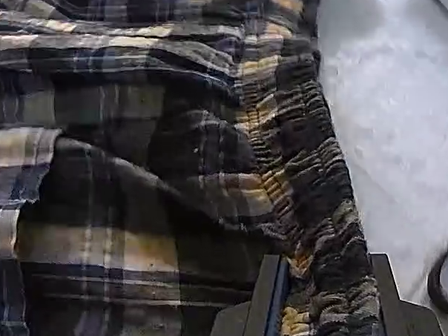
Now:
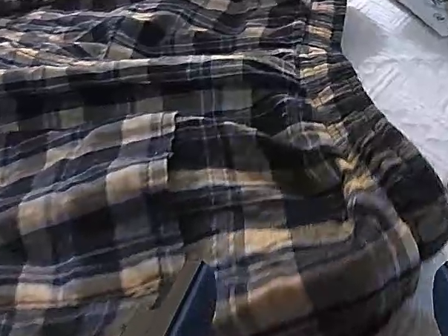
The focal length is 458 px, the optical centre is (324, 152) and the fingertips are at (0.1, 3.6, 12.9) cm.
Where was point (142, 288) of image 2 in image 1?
out of view
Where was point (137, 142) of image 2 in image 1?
[7, 169]
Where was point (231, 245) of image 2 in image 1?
out of view
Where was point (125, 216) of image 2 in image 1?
out of view
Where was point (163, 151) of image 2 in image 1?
[26, 193]
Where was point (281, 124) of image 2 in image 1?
[193, 165]
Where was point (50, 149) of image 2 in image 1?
out of view
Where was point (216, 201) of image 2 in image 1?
[89, 290]
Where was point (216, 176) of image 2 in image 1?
[95, 247]
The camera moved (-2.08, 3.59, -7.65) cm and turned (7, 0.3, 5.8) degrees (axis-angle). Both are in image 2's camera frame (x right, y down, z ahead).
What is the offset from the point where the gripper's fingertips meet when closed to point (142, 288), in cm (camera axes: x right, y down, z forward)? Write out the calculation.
Same point in image 1: out of view, so can't triangulate
Depth: about 15.0 cm
Right of the camera: about -6.6 cm
Down from the camera: about 4.9 cm
From the fingertips = (right, down, depth) - fingertips = (-6.6, 4.9, 15.0) - (0.1, 3.6, 12.9) = (-6.7, 1.3, 2.1) cm
Would closing now pinch that exact spot? no
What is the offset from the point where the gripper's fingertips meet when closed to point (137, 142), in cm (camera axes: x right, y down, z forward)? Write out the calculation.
Same point in image 1: (7, 169)
Lens distortion: too large to triangulate
Depth: about 19.9 cm
Right of the camera: about -8.6 cm
Down from the camera: about -0.4 cm
From the fingertips = (right, down, depth) - fingertips = (-8.6, -0.4, 19.9) - (0.1, 3.6, 12.9) = (-8.7, -4.0, 7.0) cm
Would closing now pinch that exact spot? no
